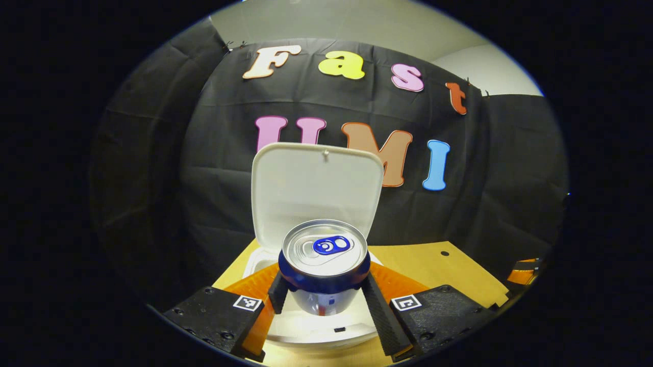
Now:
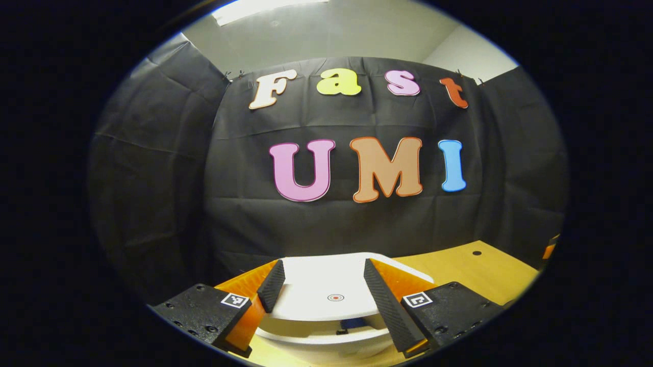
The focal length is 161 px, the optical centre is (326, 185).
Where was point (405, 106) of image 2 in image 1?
[404, 100]
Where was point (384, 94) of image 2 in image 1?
[386, 84]
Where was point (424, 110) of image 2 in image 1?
[422, 107]
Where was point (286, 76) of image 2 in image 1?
[289, 50]
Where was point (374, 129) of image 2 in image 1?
[369, 116]
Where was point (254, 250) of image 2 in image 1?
[226, 223]
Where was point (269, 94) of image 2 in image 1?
[266, 66]
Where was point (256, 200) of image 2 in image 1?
[235, 171]
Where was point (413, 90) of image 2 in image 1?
[417, 87]
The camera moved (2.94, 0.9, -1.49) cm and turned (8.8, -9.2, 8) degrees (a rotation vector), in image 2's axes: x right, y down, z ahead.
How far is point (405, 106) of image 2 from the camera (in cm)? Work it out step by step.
Same point in image 1: (404, 100)
Lens distortion: too large to triangulate
Depth by eye ≈ 61.8 cm
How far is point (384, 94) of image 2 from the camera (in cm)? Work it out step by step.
Same point in image 1: (386, 84)
Lens distortion: too large to triangulate
Depth by eye ≈ 63.6 cm
